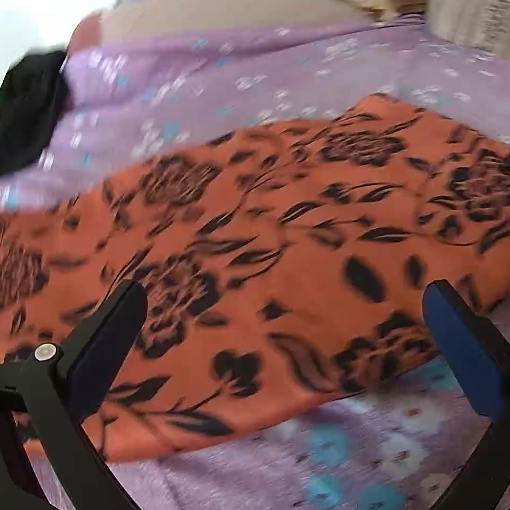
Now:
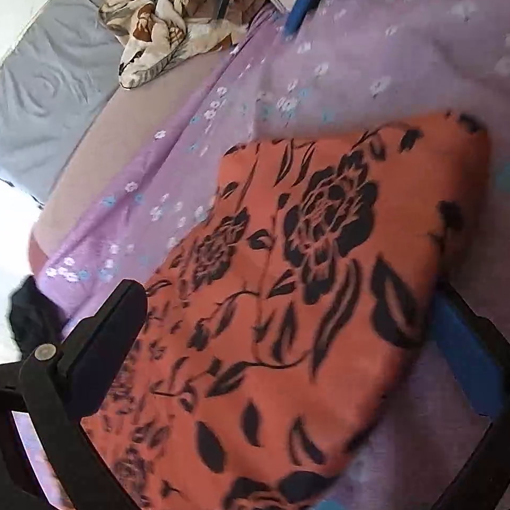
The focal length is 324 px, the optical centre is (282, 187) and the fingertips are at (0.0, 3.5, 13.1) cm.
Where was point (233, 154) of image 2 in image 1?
[381, 99]
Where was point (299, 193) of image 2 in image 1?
[471, 160]
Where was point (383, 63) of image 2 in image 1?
out of view
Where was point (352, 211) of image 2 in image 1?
out of view
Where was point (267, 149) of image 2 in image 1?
[433, 117]
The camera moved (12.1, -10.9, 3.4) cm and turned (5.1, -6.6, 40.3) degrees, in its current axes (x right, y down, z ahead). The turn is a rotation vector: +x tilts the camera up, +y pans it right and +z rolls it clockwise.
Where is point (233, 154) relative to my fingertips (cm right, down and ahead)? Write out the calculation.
In image 1: (381, 99)
Lens distortion: small
With the camera's turn undone = (381, 99) rotated by (-5.1, 6.6, -40.3) degrees = (345, 70)
Shift in x = 345 - 233 = 112 px
Pixels from centre = 345 - 282 = 63 px
Depth = (focal length * move right - pixels from centre * move ahead) / shift = (324 * 12.1 - 63 * 3.4) / 112 = (3920.4 - 214.2) / 112 = 3706.2 / 112 = 33.1 cm
Right of the camera = (x - centre x) * depth / focal length = (233 - 282) * 33.1 / 324 = -5.0 cm
Down from the camera = (y - centre y) * depth / focal length = (154 - 187) * 33.1 / 324 = -3.4 cm
From the fingertips = (right, down, depth) - fingertips = (-5.0, -3.4, 33.1) - (0.0, 3.5, 13.1) = (-5.0, -6.9, 20.0) cm
Between the fingers? no
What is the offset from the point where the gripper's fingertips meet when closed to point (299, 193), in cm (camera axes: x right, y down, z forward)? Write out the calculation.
In image 1: (471, 160)
Lens distortion: too large to triangulate
Depth by eye: about 18.8 cm
Right of the camera = (x - centre x) * depth / focal length = (299 - 282) * 18.8 / 324 = 1.0 cm
Down from the camera = (y - centre y) * depth / focal length = (193 - 187) * 18.8 / 324 = 0.3 cm
From the fingertips = (right, down, depth) - fingertips = (1.0, 0.3, 18.8) - (0.0, 3.5, 13.1) = (1.0, -3.2, 5.7) cm
Between the fingers? no
